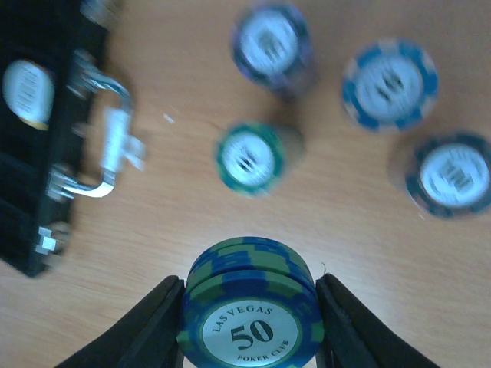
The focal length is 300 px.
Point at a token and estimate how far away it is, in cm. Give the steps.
Pixel: (391, 80)
Edge pixels: (343, 85), (437, 85)
Apparent size = 437 - 343 = 94 px
Real size ≈ 4.0 cm
Distance from the camera = focal length · real size / apparent size = 300 · 4.0 / 94 = 12.8 cm
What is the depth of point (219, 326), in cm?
6.1
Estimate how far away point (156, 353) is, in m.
0.063
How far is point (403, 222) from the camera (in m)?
0.204
